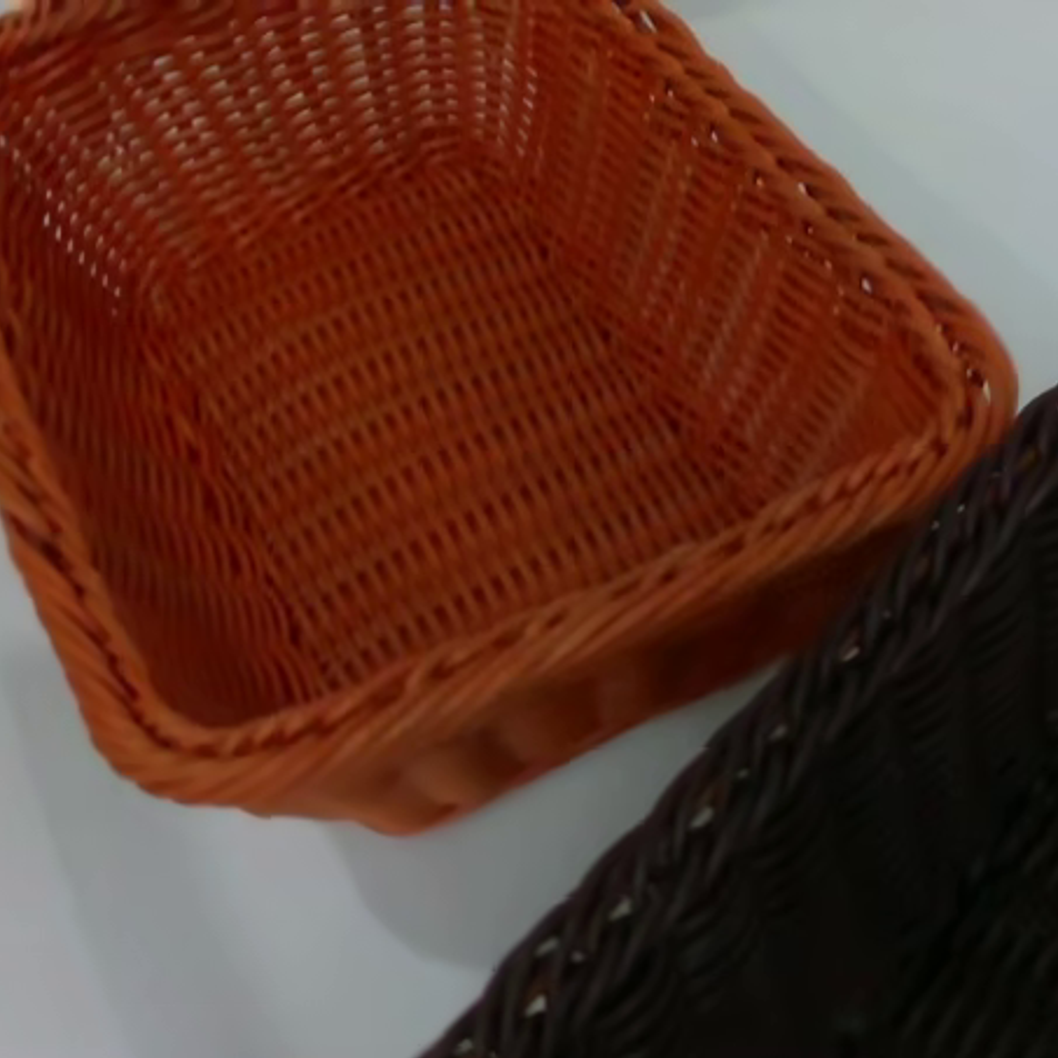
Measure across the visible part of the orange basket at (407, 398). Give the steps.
Real size ~ 20.9 cm
Edge pixels: (0, 515), (814, 157)
Size in pixels = sqrt((814 - 0)**2 + (515 - 157)**2) = 889 px
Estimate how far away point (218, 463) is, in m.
0.411
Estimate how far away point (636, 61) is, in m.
0.400
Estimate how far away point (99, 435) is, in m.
0.369
